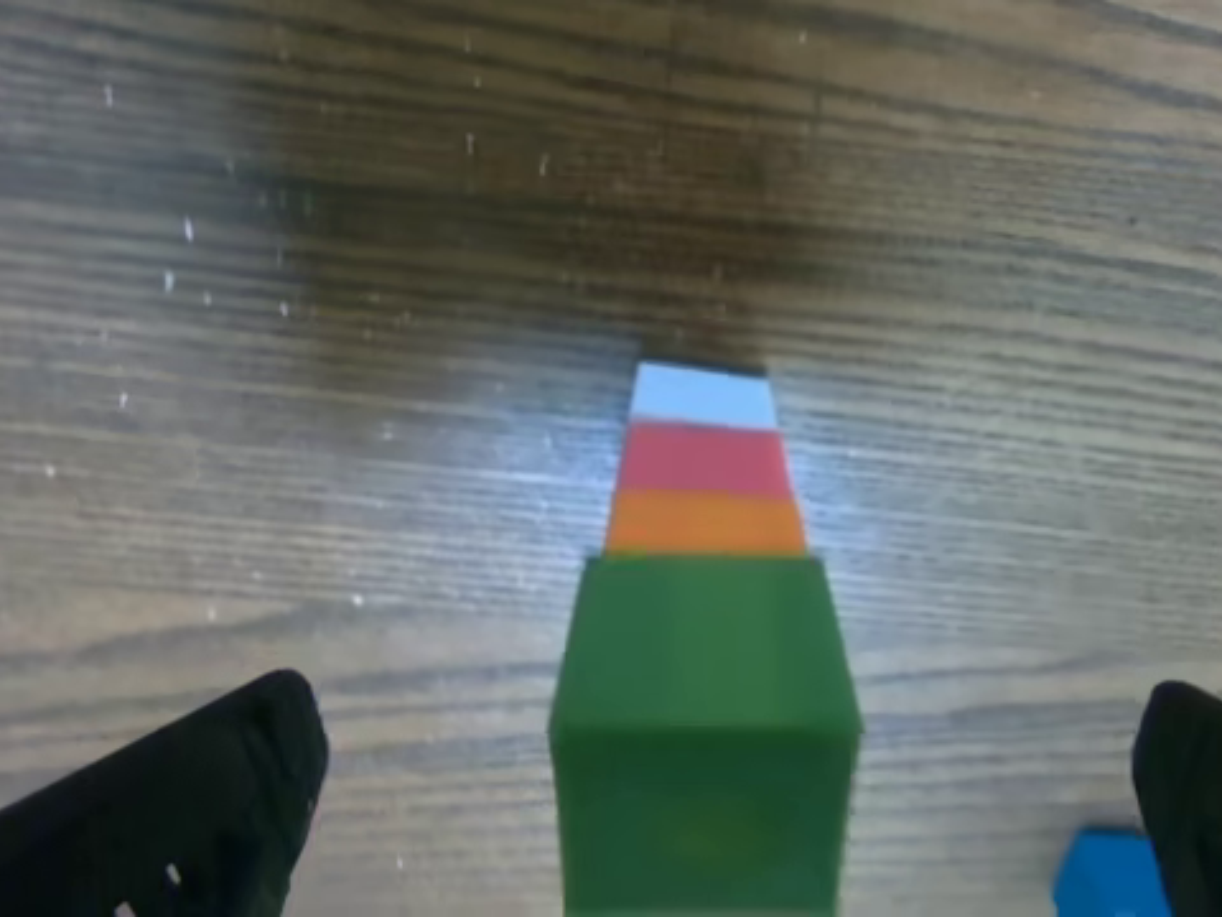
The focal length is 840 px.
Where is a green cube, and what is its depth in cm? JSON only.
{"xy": [709, 724], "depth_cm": 7.7}
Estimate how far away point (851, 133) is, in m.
0.146
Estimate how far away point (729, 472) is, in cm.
12.3
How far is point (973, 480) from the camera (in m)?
0.175
